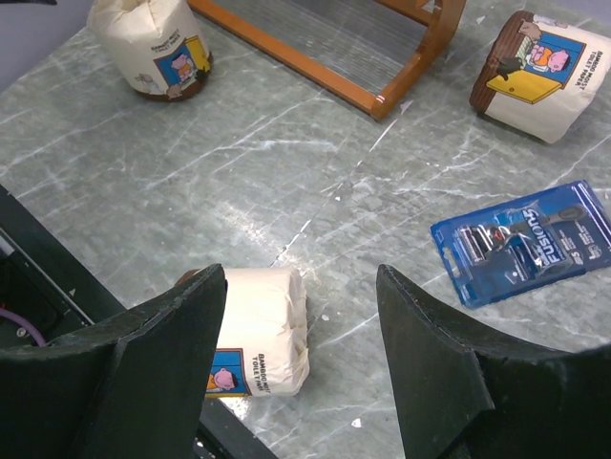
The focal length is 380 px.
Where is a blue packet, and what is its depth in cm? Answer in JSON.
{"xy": [503, 251], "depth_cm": 40.9}
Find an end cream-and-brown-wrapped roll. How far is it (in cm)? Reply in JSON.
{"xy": [546, 67], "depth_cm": 38.7}
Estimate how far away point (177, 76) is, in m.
0.488
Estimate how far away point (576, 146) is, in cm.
46.1
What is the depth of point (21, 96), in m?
0.556
